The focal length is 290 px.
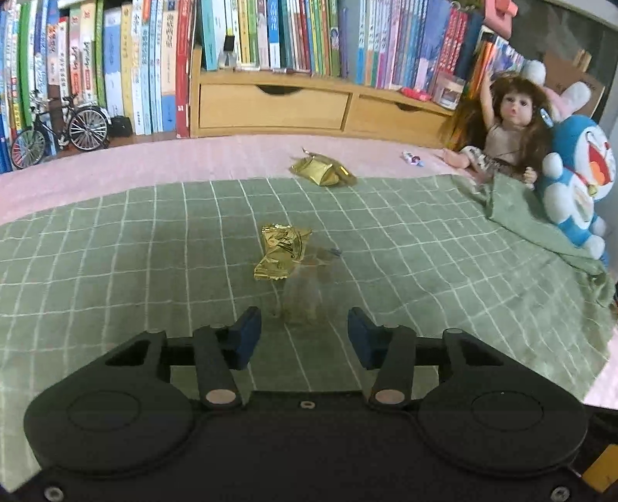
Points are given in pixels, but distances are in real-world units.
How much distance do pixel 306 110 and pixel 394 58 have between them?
19.3 cm

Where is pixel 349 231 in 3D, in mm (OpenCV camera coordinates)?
(38, -12, 261)

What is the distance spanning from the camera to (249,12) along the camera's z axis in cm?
32.6

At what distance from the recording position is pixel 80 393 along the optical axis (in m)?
0.047

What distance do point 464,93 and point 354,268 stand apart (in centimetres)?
47.9

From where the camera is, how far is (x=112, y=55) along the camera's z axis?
0.276 meters

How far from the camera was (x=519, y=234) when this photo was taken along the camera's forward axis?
0.328 meters

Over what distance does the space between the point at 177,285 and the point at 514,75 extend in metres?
0.604

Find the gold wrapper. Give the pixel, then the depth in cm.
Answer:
(281, 252), 19.2 cm

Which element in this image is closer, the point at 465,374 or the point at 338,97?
the point at 465,374

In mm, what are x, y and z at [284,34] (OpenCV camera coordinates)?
(-36, -334, 373)

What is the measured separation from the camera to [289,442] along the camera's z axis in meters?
0.046

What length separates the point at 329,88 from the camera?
0.399 m

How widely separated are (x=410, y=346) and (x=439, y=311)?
0.476ft

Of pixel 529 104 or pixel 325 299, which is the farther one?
pixel 529 104

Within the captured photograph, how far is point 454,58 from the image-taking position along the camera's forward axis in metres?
0.441

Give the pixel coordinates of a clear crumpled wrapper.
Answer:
(305, 295)

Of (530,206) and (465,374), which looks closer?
(465,374)

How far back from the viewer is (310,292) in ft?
0.591
